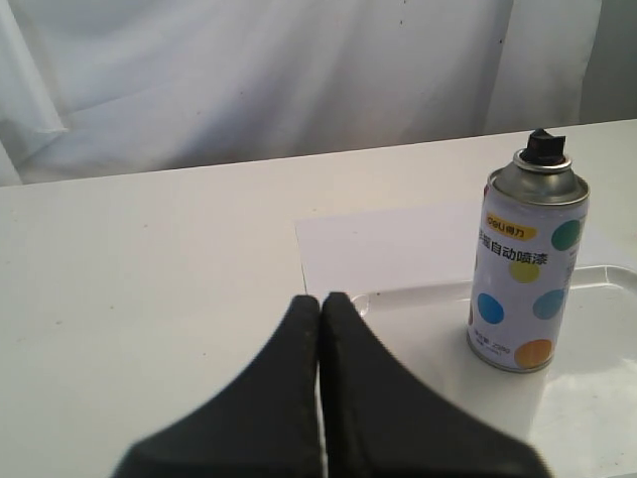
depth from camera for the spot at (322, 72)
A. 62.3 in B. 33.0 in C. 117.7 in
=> B.
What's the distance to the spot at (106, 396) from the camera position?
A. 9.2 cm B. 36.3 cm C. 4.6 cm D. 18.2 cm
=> B.
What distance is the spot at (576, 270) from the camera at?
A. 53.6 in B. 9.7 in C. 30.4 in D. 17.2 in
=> D.
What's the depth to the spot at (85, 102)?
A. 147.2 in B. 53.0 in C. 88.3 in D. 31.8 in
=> D.
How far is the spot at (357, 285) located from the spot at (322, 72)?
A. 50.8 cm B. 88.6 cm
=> A.
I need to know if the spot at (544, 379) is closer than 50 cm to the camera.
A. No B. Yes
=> B.
